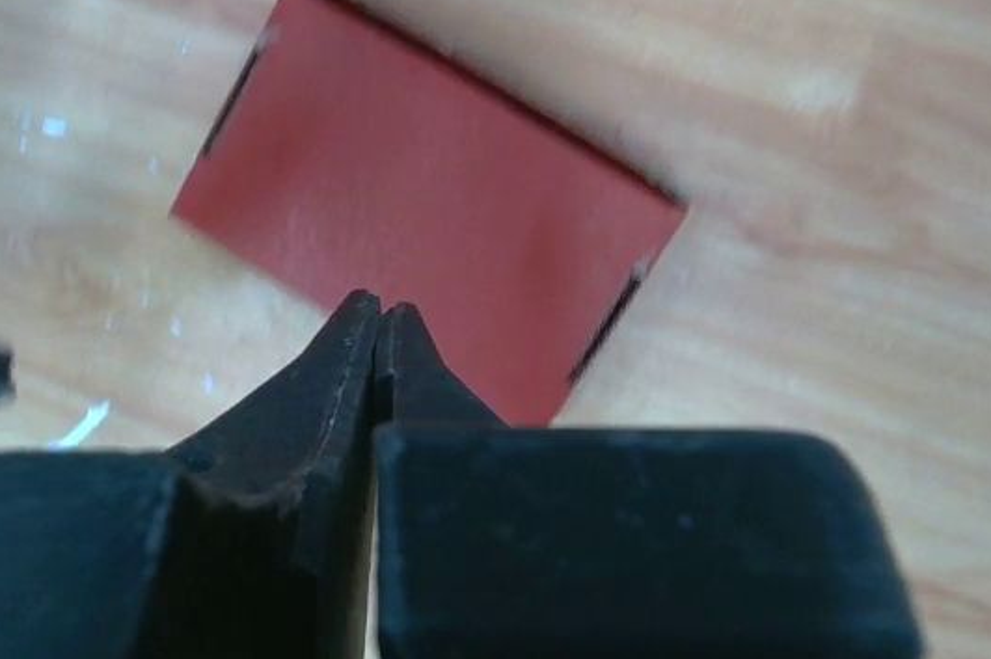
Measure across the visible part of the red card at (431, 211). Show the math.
True size: about 12.8 cm
Edges: (234, 90), (610, 321)
Size in the image = sqrt((610 - 234)^2 + (321 - 90)^2) = 441 px
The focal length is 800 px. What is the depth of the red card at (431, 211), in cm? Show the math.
Distance = focal length * true size / size in the image = 800 * 12.8 / 441 = 23.2 cm
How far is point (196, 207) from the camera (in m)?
0.244
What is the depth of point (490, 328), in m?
0.234
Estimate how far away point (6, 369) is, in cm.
19.4
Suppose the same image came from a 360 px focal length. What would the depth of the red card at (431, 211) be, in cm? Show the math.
Distance = focal length * true size / size in the image = 360 * 12.8 / 441 = 10.4 cm
